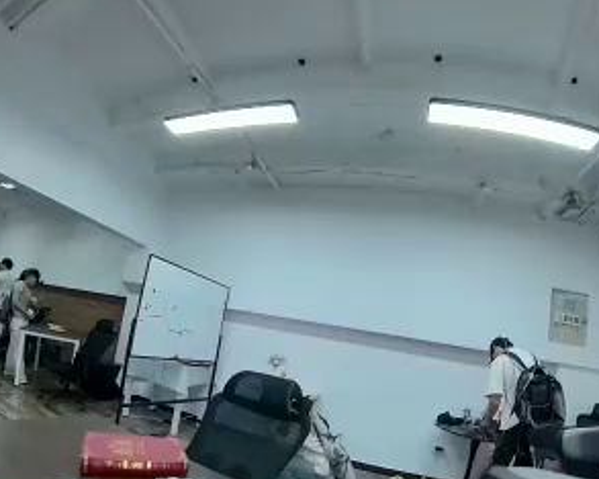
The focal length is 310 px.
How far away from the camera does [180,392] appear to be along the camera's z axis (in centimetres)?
281.1

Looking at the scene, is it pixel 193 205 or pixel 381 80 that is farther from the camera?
pixel 193 205

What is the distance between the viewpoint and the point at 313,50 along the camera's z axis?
2584mm

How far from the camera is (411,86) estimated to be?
8.292ft

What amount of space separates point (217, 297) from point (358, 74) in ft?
8.723

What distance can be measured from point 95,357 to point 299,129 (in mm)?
3547

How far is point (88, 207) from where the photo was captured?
321.8 cm

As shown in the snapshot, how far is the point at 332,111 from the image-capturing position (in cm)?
303.3

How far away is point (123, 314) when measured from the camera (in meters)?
4.008

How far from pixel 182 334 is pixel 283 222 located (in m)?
1.775

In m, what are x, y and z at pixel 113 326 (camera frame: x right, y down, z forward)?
(-2.478, 1.032, 3.606)

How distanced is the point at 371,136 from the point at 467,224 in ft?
4.487

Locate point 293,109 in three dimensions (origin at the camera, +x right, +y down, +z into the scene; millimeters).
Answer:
(-44, -995, 2405)

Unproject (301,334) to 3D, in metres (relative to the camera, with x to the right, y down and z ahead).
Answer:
(0.026, 1.049, 3.325)

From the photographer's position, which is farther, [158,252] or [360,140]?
[158,252]

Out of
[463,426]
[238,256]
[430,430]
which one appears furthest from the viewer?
[238,256]

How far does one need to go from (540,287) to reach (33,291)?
6.688 meters

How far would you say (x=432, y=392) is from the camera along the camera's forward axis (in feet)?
8.928

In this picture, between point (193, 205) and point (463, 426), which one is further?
point (193, 205)

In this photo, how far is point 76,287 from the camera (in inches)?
171.04

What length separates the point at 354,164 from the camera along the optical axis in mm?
3381

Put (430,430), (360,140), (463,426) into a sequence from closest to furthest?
(463,426), (430,430), (360,140)

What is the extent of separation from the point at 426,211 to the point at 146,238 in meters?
3.511
